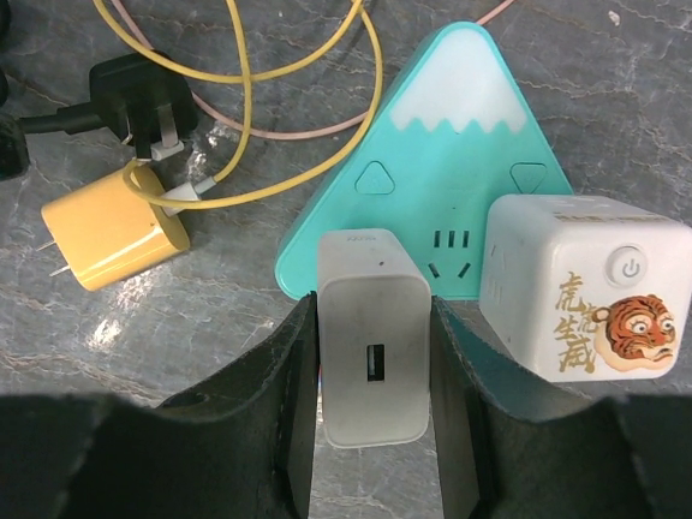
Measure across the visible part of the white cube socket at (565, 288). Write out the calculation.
True size ≈ 7.3 cm
Opposite edges: (482, 279), (690, 302)
Apparent size = √((690 - 482)² + (302 - 279)²) = 209 px
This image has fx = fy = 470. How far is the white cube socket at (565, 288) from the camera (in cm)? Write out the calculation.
Depth = focal length · true size / apparent size = 470 · 7.3 / 209 = 16.4 cm
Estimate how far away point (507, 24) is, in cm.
23.3
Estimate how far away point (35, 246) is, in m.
0.218
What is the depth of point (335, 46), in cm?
22.5
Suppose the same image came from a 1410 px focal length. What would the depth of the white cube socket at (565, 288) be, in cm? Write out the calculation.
Depth = focal length · true size / apparent size = 1410 · 7.3 / 209 = 49.2 cm
